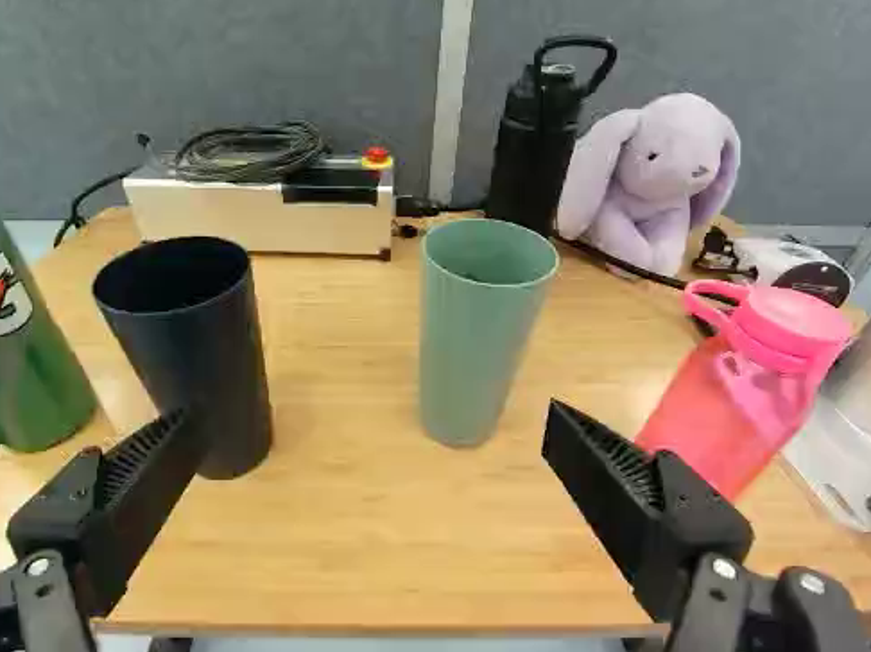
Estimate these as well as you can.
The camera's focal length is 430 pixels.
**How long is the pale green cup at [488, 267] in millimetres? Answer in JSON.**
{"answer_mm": 173}

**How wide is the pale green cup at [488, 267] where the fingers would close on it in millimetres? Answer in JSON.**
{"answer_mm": 72}

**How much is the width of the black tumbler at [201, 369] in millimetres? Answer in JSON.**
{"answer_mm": 78}

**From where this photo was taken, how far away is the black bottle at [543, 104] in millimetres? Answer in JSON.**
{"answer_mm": 371}

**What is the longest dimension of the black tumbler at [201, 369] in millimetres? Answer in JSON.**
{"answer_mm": 176}

